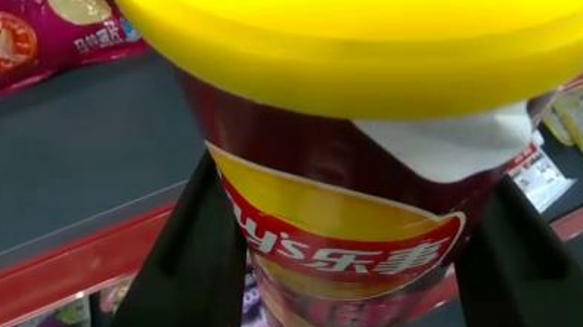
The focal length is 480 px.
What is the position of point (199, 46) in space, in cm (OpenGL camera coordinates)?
(-0.8, 1.1, -4.4)

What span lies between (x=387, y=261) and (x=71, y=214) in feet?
0.97

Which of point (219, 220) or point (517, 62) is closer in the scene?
point (517, 62)

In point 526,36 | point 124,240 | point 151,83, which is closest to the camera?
point 526,36

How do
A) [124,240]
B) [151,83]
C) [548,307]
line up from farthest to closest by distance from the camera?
[151,83] > [124,240] > [548,307]

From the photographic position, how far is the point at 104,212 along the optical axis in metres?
0.32

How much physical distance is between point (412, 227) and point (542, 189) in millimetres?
760

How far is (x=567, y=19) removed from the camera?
0.135ft

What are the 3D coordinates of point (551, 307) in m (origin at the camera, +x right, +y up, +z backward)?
(0.036, -0.020, -0.066)

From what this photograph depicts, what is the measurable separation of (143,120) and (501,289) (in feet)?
1.10

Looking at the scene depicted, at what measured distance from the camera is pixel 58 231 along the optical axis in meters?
0.31

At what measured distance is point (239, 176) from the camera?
65 millimetres

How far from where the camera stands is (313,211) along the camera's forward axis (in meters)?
0.06

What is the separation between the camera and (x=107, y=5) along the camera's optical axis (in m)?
0.39

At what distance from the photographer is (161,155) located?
13.46 inches

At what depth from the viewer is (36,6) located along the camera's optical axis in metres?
0.37

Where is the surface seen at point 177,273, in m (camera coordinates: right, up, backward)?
(-0.018, -0.017, -0.076)

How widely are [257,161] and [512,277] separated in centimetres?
4.3

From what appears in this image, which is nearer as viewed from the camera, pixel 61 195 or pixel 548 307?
pixel 548 307

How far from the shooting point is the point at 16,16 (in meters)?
0.37

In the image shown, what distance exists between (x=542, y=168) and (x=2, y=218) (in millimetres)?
725

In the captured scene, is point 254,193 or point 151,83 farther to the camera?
point 151,83

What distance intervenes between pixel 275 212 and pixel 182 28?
32mm
